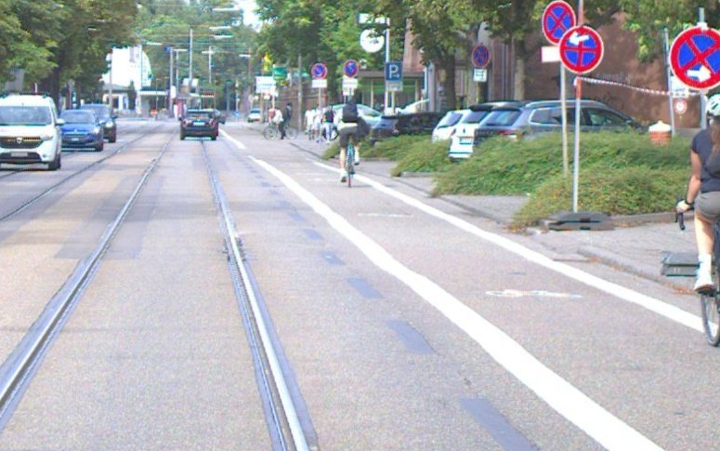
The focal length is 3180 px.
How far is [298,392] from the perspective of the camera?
17.2 m

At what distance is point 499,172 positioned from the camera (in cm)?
5634

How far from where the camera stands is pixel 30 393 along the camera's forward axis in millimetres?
16838

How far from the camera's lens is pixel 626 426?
15.7 meters

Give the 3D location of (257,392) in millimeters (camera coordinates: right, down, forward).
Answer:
(-538, 876, 16840)

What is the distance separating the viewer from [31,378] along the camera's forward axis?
17.8 metres

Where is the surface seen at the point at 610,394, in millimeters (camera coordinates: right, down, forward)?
(1355, 909, 17365)

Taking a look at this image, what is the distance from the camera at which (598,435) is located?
49.8 ft

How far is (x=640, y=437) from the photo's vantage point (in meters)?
15.2

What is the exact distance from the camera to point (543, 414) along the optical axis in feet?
53.3

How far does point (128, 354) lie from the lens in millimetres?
19428
